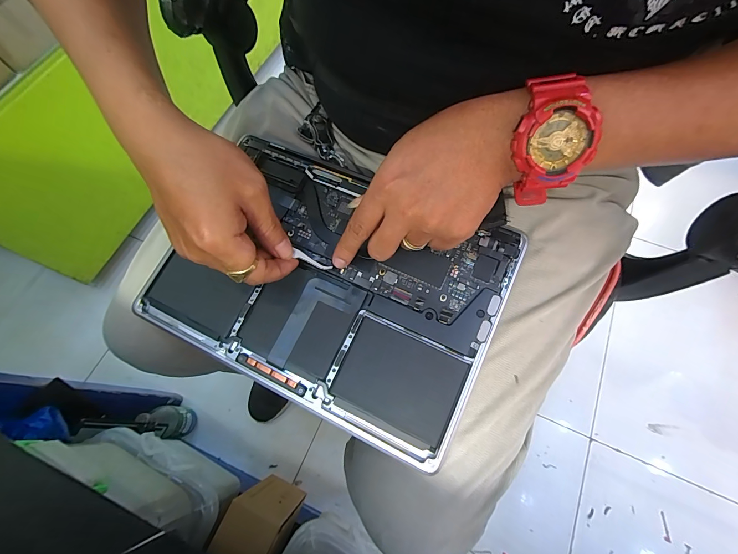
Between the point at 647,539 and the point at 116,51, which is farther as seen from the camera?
the point at 647,539

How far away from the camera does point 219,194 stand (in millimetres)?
219

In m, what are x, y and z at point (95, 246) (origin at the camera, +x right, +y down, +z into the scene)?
(-0.739, -0.083, 0.898)

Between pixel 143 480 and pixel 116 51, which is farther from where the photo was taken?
pixel 143 480

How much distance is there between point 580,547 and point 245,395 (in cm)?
83.7

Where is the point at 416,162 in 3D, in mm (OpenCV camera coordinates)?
(33, -79, 229)

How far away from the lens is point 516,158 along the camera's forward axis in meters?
0.210

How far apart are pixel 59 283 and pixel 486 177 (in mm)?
1273

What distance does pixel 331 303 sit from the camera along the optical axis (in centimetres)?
28.8

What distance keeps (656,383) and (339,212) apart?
1.217m

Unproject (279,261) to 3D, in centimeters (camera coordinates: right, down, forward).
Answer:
(-7.3, -1.2, 27.0)

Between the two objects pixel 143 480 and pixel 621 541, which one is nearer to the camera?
pixel 143 480

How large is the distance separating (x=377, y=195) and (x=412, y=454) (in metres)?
0.197

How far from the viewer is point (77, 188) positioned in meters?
0.821

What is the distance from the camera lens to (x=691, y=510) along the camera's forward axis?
76.5 centimetres

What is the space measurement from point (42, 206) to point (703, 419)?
5.794ft

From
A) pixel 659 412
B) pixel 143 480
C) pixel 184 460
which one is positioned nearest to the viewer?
pixel 143 480

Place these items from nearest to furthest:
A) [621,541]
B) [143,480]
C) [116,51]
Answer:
[116,51] → [143,480] → [621,541]

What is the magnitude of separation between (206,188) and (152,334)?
0.599 ft

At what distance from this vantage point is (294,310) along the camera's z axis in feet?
0.946

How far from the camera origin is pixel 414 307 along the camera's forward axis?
281 mm

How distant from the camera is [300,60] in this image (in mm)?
364

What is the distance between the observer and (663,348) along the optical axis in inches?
40.80
